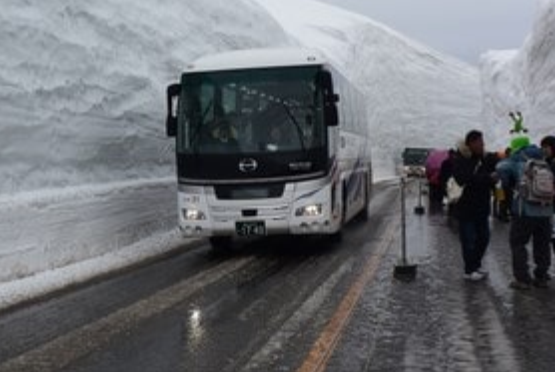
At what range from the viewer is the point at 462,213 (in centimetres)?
1033

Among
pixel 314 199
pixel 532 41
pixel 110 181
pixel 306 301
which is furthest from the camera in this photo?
pixel 532 41

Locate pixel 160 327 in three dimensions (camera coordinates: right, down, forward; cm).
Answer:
(-109, 130, 752)

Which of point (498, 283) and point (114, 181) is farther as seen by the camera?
point (114, 181)

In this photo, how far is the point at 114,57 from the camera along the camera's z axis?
17.0 metres

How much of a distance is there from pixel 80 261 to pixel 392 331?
22.2 ft

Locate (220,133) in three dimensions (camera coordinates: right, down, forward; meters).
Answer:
(-0.91, -0.84, 12.62)

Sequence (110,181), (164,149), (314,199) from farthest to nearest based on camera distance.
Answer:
(164,149), (110,181), (314,199)

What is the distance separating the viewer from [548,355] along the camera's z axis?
6.50 metres

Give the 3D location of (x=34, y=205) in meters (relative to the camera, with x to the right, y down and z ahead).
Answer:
(-3.51, 0.27, 11.43)

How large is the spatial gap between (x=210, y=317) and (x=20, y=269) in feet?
13.7

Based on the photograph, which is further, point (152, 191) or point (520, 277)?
point (152, 191)

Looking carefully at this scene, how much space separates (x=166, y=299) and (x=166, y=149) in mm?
9495

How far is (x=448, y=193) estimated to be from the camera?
1928 cm

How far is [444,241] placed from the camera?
14701 millimetres

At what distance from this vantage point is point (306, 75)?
12.7 meters

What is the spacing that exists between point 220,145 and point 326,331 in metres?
5.81

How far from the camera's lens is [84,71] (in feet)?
50.5

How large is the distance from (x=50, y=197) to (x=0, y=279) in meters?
1.79

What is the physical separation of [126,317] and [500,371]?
3.67 meters

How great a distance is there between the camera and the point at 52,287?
10.1 metres

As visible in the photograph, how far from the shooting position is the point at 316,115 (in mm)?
12747

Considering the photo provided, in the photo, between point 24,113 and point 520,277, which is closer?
point 520,277
